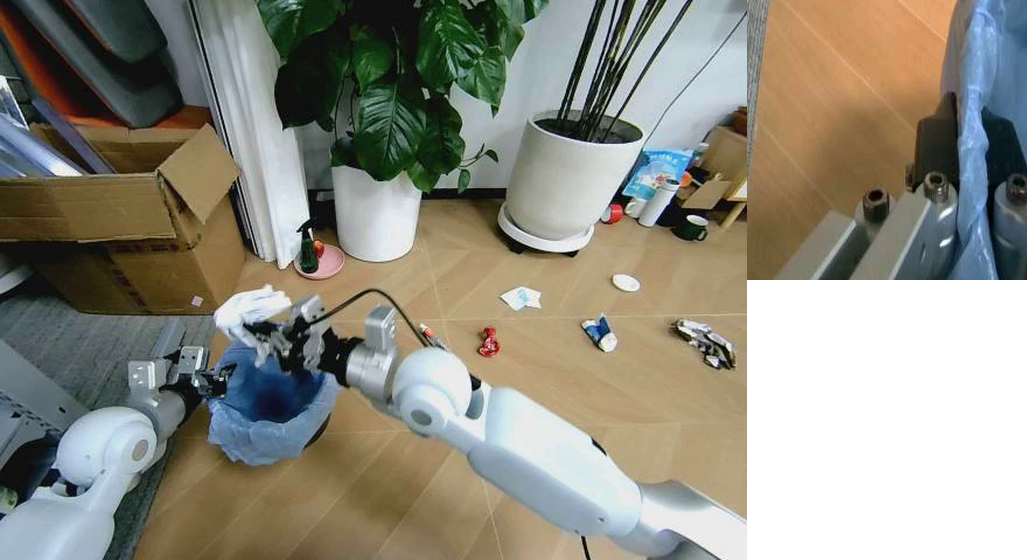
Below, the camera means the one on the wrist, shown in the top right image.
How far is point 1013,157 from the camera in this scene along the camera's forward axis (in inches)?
3.89

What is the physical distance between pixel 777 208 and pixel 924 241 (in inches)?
15.70

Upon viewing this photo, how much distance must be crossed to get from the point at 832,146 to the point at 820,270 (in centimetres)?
39.8

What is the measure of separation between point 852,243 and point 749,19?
539 millimetres

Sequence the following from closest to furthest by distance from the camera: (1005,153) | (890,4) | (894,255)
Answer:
1. (894,255)
2. (1005,153)
3. (890,4)

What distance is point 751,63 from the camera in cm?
52.1

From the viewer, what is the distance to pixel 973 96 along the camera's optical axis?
9.6 cm

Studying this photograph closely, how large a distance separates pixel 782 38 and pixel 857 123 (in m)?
0.178

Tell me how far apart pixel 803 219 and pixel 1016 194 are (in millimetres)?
391

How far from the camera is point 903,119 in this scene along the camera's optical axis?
47.9 centimetres

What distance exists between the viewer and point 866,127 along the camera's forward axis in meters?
0.477

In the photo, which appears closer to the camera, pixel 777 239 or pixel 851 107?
pixel 777 239

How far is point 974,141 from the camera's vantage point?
9.4 cm

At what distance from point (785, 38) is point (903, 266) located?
0.514 m

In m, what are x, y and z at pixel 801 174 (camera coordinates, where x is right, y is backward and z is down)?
(-0.119, -0.459, 0.036)

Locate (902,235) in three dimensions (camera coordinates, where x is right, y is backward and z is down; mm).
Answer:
(4, -77, 18)

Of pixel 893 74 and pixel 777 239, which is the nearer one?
pixel 777 239

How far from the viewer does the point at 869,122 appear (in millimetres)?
480

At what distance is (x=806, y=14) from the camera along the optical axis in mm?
547

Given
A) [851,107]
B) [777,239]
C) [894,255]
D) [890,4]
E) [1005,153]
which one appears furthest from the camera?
[890,4]

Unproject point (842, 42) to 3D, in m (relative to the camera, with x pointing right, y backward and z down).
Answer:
(-0.075, -0.527, -0.126)

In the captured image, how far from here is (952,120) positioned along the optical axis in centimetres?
11.6
